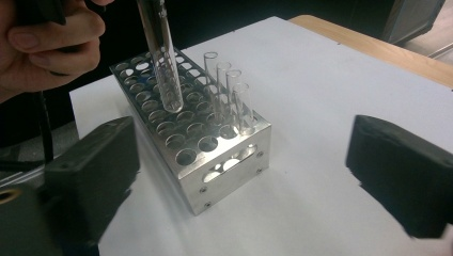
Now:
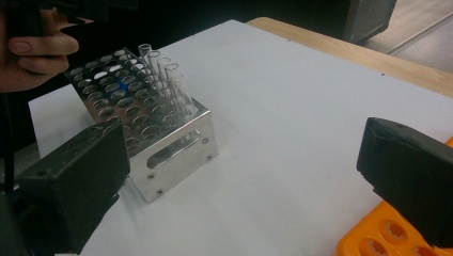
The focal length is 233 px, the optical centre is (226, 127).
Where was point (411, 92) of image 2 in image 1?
out of view
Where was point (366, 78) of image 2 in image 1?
[433, 93]
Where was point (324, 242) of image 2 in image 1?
out of view
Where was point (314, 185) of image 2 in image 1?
[379, 214]
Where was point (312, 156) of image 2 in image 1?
hidden
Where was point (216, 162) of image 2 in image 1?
[266, 176]
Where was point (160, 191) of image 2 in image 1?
[208, 204]
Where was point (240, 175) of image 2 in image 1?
[294, 194]
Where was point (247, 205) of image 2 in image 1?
[303, 229]
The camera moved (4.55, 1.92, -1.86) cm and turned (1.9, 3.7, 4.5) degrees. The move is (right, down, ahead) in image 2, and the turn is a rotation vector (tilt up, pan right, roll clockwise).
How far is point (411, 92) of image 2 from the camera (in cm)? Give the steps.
Match in image 1: out of view, so can't triangulate
Depth by eye ≈ 33.7 cm
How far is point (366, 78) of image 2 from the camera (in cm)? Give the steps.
Match in image 1: (433, 93)
Lens distortion: small
Corrected for the turn = (433, 93) rotated by (-1.9, -3.7, -4.5) degrees = (404, 88)
Shift in x = 404 − 366 = 38 px
Pixels from centre = 404 − 226 = 178 px
Depth = (focal length × move right − pixels from centre × move ahead) ÷ shift = (233 × 4.55 − 178 × (-1.86)) ÷ 38 = (1060.15 − (-331.08)) ÷ 38 = 1391.23 ÷ 38 = 36.6 cm
